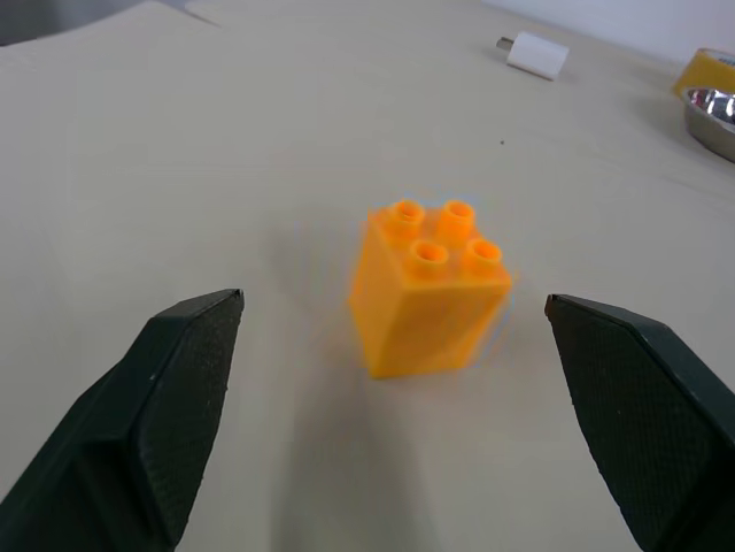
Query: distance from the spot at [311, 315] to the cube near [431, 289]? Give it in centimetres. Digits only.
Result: 4.1
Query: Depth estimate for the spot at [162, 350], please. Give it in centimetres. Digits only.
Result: 6.8
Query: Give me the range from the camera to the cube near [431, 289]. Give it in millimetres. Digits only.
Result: 110
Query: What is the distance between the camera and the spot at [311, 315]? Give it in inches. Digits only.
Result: 5.3
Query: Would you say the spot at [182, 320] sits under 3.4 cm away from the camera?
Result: no
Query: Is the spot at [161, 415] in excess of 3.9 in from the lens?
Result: no
